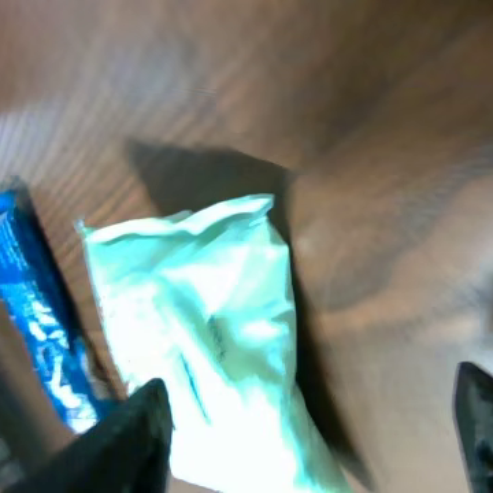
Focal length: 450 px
If the arm on the image's right takes whichever of the two is further right, which does it take, the blue packet near (17, 260) or the package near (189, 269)? The package
Should a gripper that must stay clear of the package avoid moving right from the blue packet near (17, 260), as seen by the camera? Yes
If the package and the blue packet near (17, 260) swapped places, would the package look bigger to the camera afterward? No
